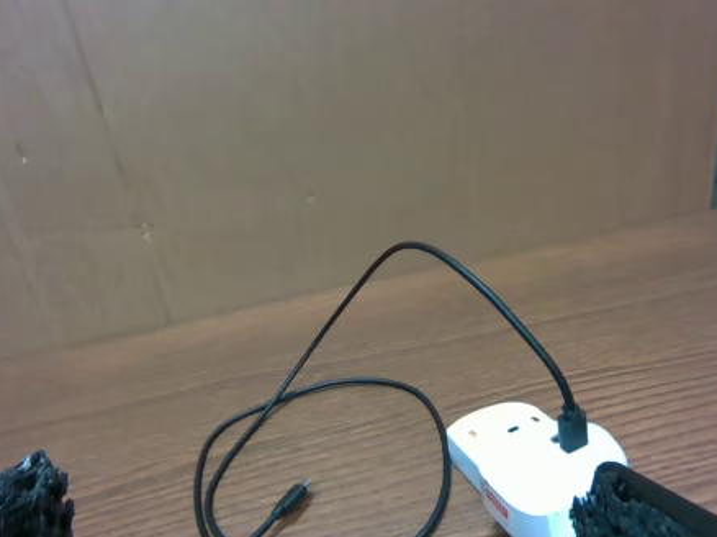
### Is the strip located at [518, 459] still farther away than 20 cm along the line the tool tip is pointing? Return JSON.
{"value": false}

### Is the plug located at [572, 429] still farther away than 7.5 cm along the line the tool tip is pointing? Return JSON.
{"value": true}

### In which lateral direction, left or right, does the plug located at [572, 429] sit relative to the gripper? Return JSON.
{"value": "right"}

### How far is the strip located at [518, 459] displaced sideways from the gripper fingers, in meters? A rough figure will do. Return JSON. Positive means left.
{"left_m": -0.09}

